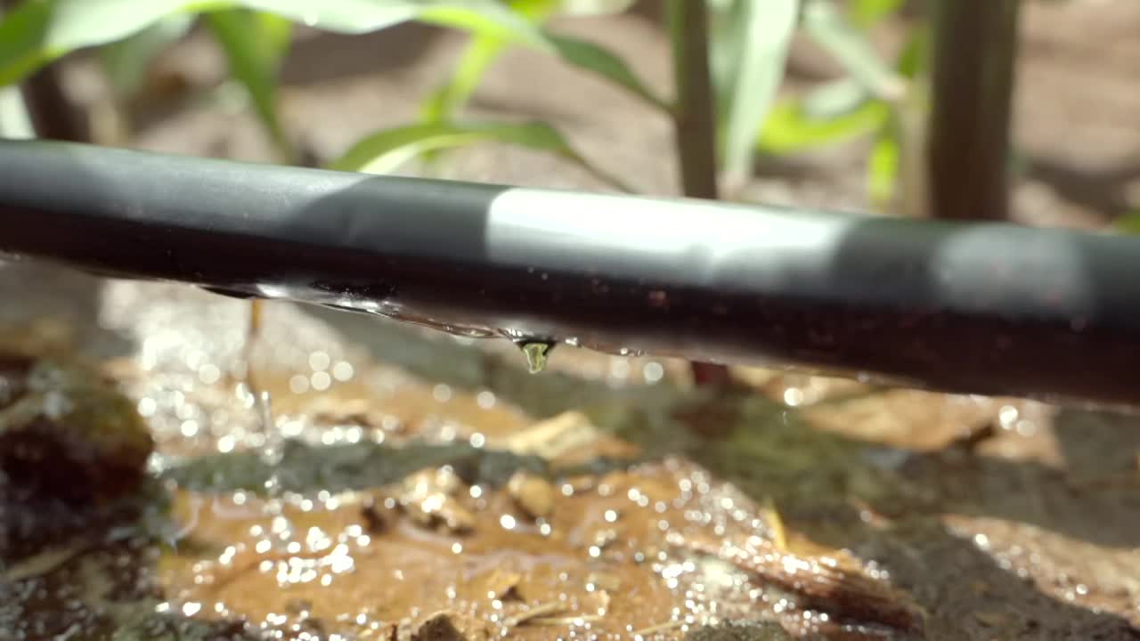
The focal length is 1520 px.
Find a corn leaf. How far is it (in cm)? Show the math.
Pixel: (457, 136)
Edge pixels: (329, 163), (623, 183)
Size in pixels = √((623 − 329)² + (183 − 163)²) = 295 px
Actual size ≈ 4.5 cm
Distance = focal length × actual size ÷ size in pixels = 1520 × 4.5 ÷ 295 = 23.2 cm
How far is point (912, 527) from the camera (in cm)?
21.5
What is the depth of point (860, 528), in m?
0.215
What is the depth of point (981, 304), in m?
0.152
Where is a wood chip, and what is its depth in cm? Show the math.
Pixel: (815, 583)
Edge pixels: (671, 535), (920, 620)
Size in pixels = √((920 − 671)² + (620 − 535)²) = 263 px
Actual size ≈ 3.4 cm
Distance = focal length × actual size ÷ size in pixels = 1520 × 3.4 ÷ 263 = 19.7 cm
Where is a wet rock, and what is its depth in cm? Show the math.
Pixel: (435, 499)
Edge pixels: (406, 478), (473, 527)
Size in pixels = √((473 − 406)² + (527 − 478)²) = 83 px
Actual size ≈ 1.2 cm
Distance = focal length × actual size ÷ size in pixels = 1520 × 1.2 ÷ 83 = 22.0 cm
